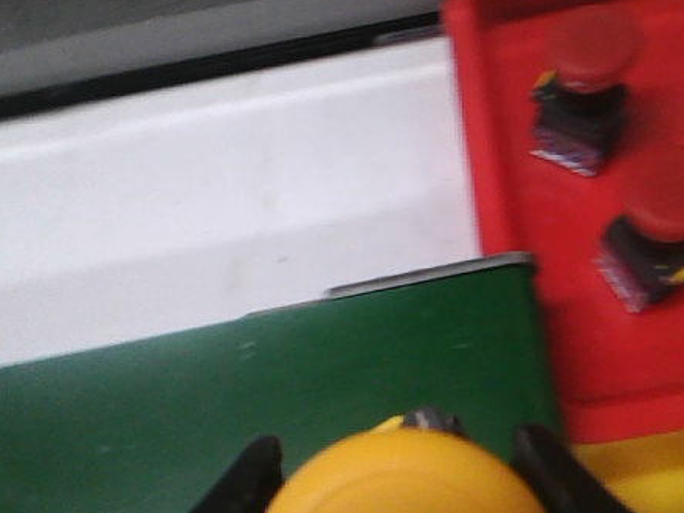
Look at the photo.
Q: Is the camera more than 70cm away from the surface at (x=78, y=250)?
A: no
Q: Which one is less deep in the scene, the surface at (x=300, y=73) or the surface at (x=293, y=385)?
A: surface at (x=293, y=385)
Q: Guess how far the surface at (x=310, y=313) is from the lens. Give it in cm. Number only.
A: 28.7
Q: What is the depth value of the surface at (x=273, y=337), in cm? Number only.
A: 28.7
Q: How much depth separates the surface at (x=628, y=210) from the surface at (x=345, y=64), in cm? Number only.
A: 15.3
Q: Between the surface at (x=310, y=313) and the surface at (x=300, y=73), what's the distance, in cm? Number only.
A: 18.7
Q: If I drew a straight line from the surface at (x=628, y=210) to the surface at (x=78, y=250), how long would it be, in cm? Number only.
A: 27.8
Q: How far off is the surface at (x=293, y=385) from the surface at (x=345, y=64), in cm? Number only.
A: 21.3
